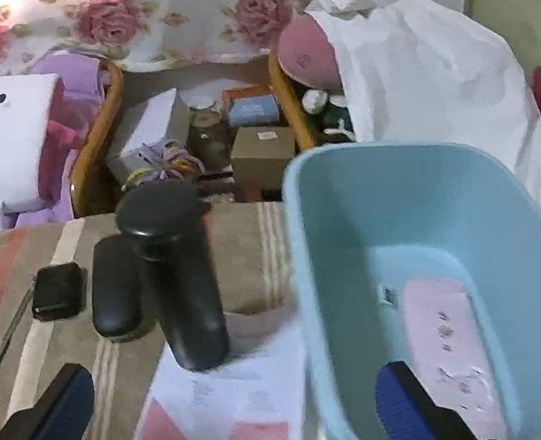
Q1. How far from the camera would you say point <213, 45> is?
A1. 103.3 centimetres

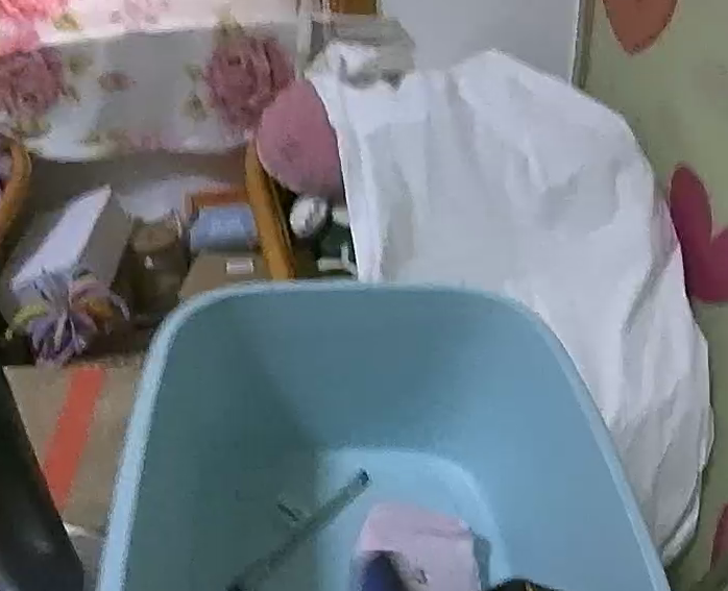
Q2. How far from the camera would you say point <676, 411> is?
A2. 71.8 centimetres

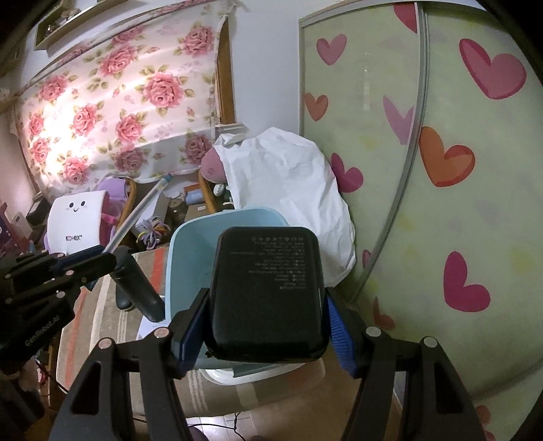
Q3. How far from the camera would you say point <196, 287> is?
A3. 46.8 centimetres

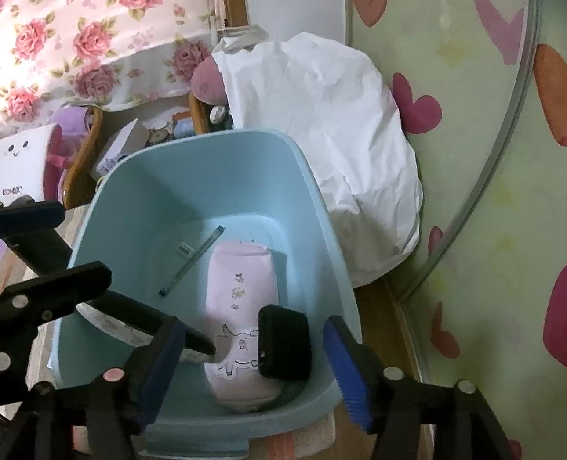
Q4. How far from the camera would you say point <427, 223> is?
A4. 69.5 centimetres

